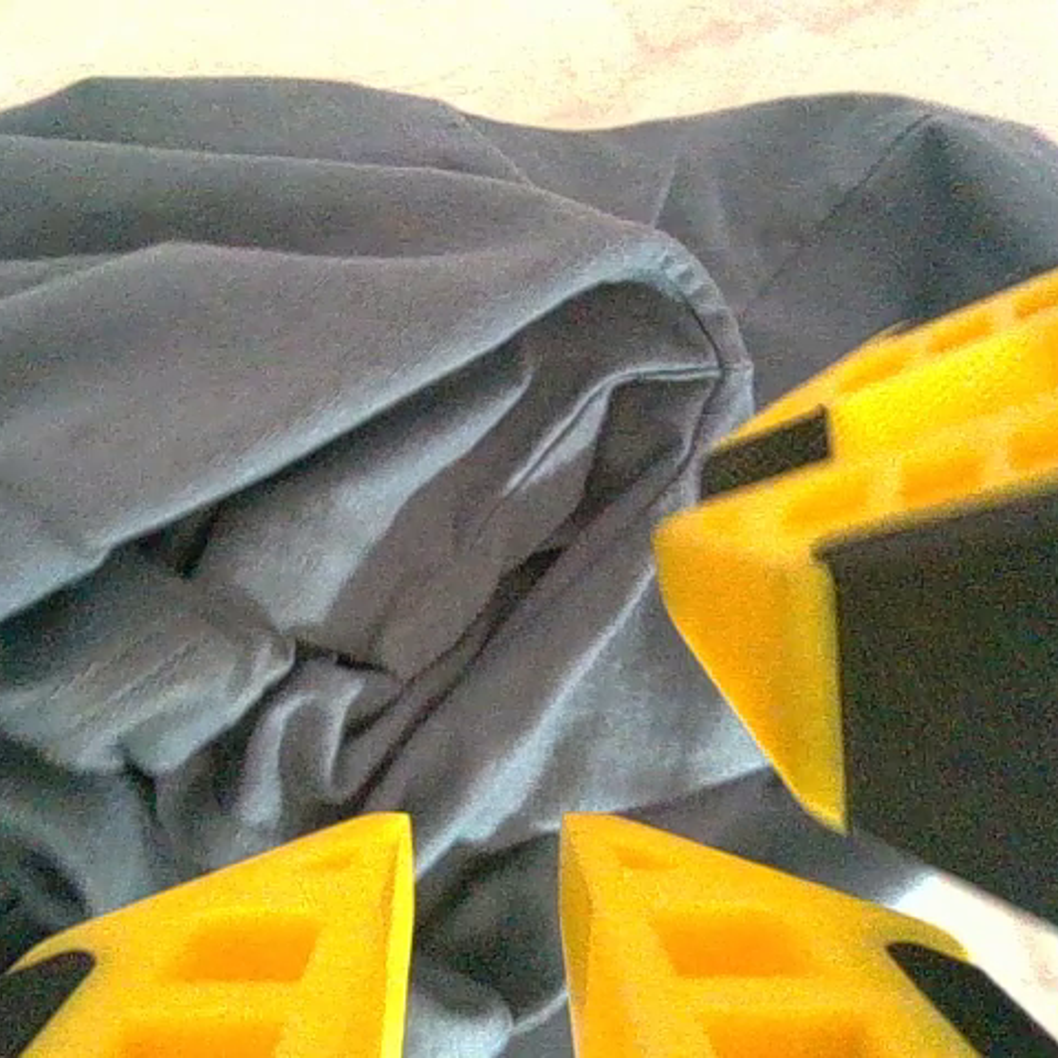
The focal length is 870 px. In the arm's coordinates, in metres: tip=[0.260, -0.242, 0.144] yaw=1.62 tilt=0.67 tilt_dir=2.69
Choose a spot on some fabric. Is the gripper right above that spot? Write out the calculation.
Fabric: at (250, 428)
Where the gripper would land: (330, 761)
Offset right in the image: about -0.020 m
Offset up in the image: about 0.057 m
Image right, in the arm's axes = (cos(yaw), sin(yaw)) = (cos(1.62), sin(1.62)) = (-0.049, 0.999)
Image up, in the arm's axes = (-sin(yaw), cos(yaw)) = (-0.999, -0.049)
Move = offset right * image right + offset up * image up = -0.020 * (-0.049, 0.999) + 0.057 * (-0.999, -0.049) = (-0.056, -0.023) m
Target = tip + move = (0.260, -0.242) + (-0.056, -0.023) = (0.204, -0.265) m
Distance to move = sqrt((-0.056)^2 + (-0.023)^2) = 0.061 m
Lined up (within 0.02 m)? 0.061 >= 0.02, so no
